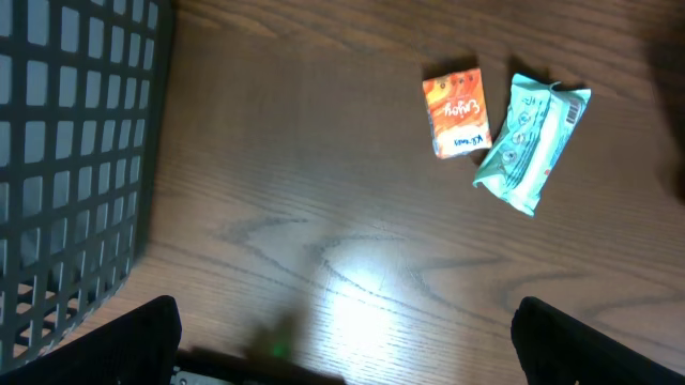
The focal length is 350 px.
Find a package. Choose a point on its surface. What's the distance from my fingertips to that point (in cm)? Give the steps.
Where the fingertips would meet: pixel (341, 316), depth ≈ 9.5 cm
Package: pixel (546, 111), depth ≈ 32.0 cm
Forward = object depth − fingertip depth = 32.0 − 9.5 = 22.5 cm
Right of the fingertips ≈ 18.8 cm
Down from the fingertips ≈ -10.9 cm
Straight-line distance = √(forward² + right² + down²) = √(22.5² + 18.8² + (-10.9)²) = 31.3 cm
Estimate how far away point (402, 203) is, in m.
0.371
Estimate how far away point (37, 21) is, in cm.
19.9
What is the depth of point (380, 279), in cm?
39.0
